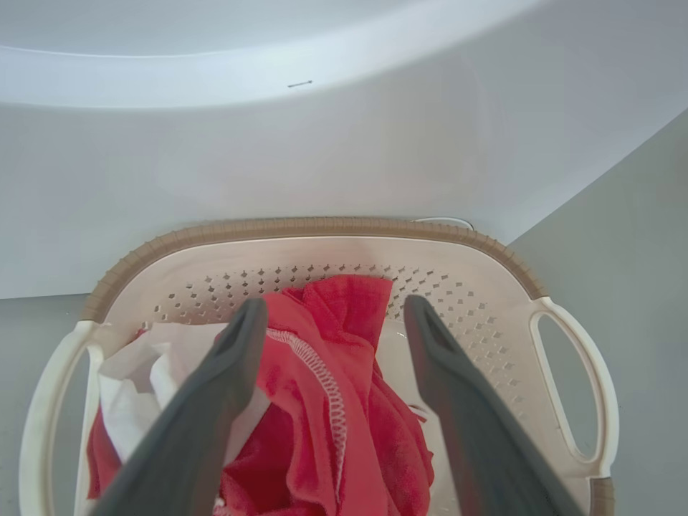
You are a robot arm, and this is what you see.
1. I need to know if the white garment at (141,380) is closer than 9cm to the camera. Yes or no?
No.
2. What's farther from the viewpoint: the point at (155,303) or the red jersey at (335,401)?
The point at (155,303).
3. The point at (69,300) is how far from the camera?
31.0cm.
